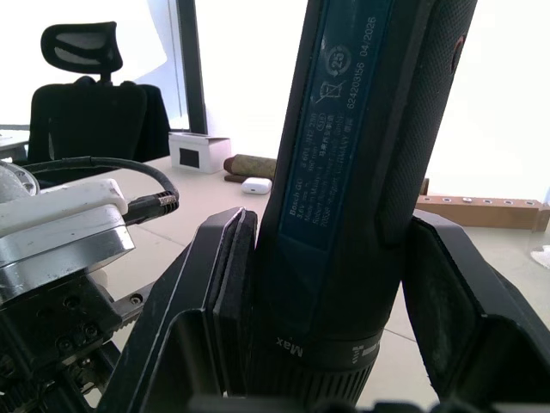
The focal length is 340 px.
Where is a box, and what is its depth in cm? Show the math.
Location: (193, 151)
Opposite edges: (196, 170), (201, 135)
Apparent size = √((201 - 196)² + (170 - 135)²) = 35 px
Real size ≈ 8.0 cm
Depth = focal length × real size / apparent size = 340 × 8.0 / 35 = 77.7 cm
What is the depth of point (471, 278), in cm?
6.1
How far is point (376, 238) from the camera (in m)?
0.072
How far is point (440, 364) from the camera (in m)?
0.066
